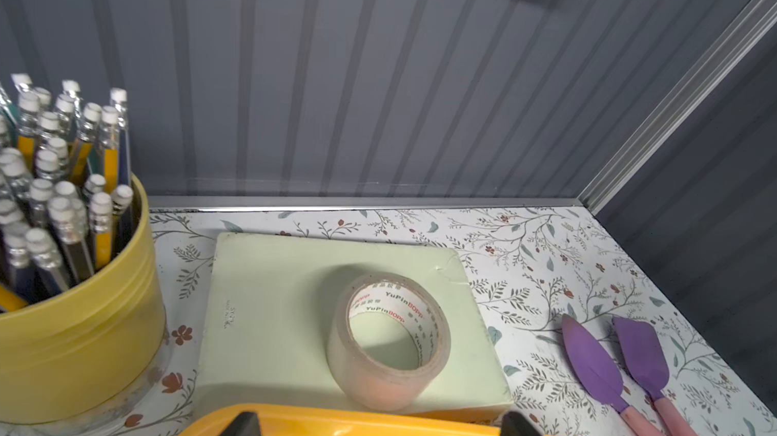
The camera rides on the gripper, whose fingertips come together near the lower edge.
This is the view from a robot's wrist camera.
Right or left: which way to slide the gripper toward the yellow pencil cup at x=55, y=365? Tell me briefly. Easy: left.
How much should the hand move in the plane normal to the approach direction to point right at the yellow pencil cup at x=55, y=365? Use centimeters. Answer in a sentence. Move 16.0 centimeters left and 4.4 centimeters down.
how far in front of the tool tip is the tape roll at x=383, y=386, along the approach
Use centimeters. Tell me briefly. Around 11.5 centimeters to go.
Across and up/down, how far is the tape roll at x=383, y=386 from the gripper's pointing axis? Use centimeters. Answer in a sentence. It's 0.4 centimeters right and 12.0 centimeters down in the gripper's frame.
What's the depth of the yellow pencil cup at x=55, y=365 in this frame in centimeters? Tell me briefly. 17.1 centimeters or so.
